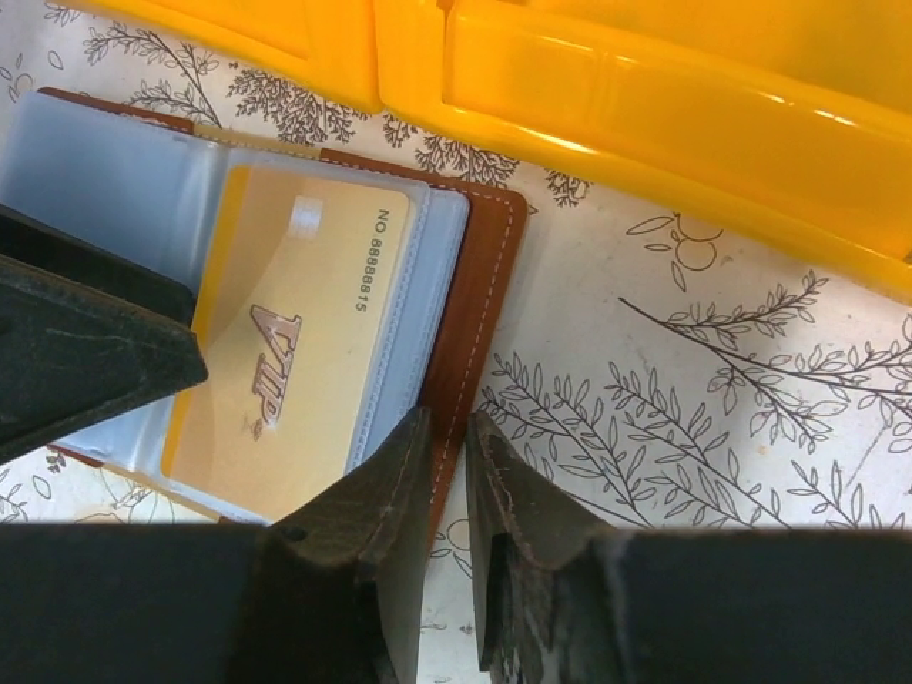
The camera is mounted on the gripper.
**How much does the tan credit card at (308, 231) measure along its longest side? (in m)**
0.086

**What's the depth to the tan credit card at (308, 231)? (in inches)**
6.1

